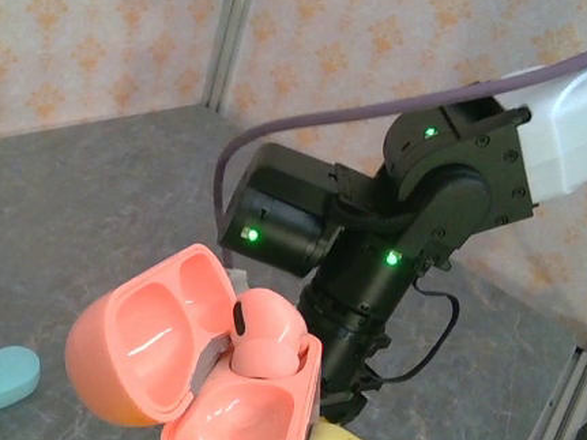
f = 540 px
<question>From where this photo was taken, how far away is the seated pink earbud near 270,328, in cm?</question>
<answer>10.4 centimetres</answer>
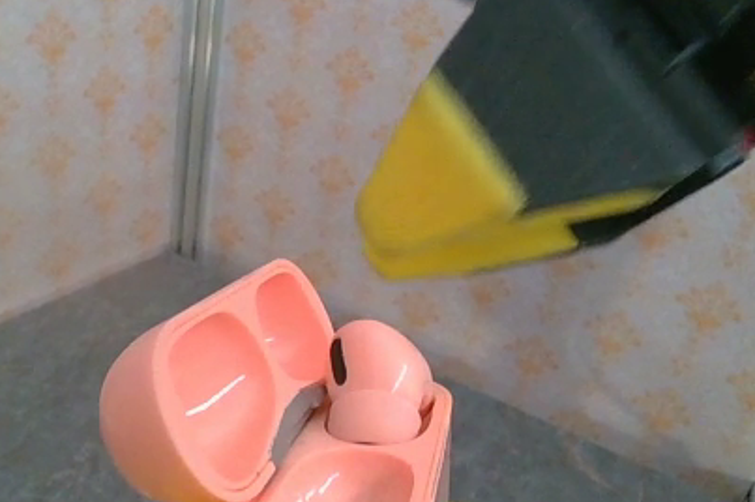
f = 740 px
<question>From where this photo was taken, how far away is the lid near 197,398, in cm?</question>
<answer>8.7 centimetres</answer>
